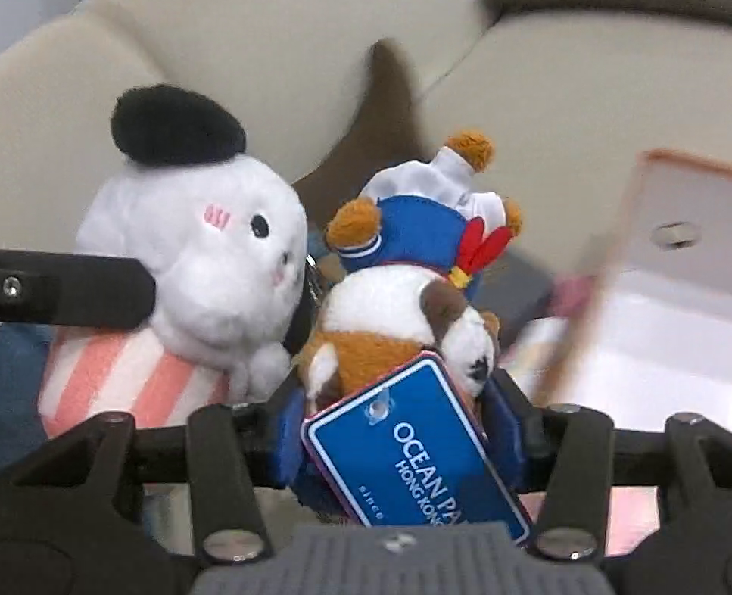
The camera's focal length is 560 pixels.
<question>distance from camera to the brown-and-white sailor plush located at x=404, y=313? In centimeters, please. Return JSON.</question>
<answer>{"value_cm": 13.0}</answer>
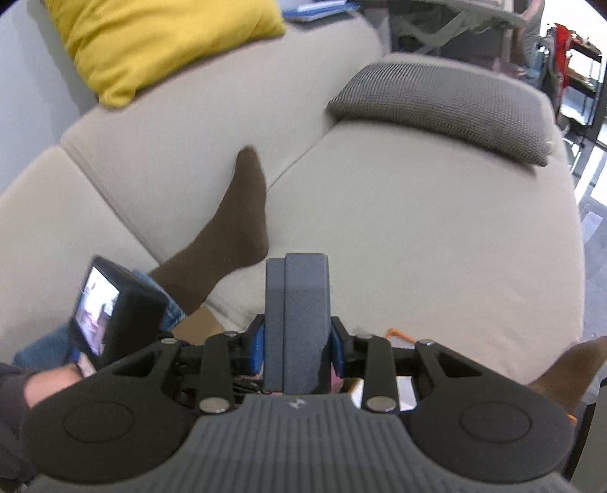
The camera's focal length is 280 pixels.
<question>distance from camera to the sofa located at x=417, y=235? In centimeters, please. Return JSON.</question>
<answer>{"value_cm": 37.4}</answer>
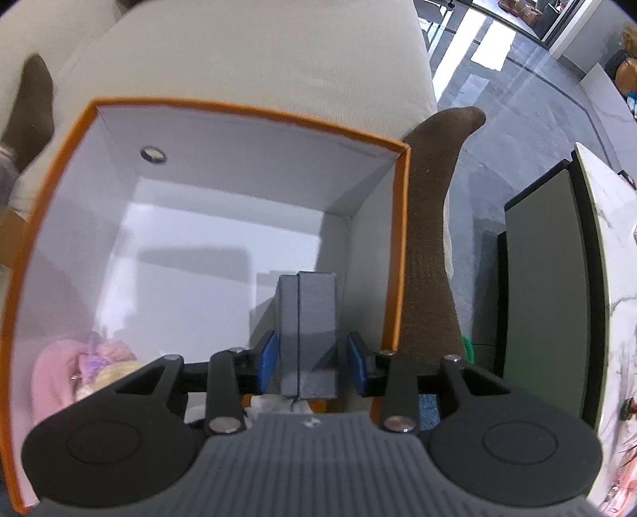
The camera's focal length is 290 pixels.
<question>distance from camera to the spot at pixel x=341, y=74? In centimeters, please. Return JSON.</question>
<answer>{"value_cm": 29.2}</answer>
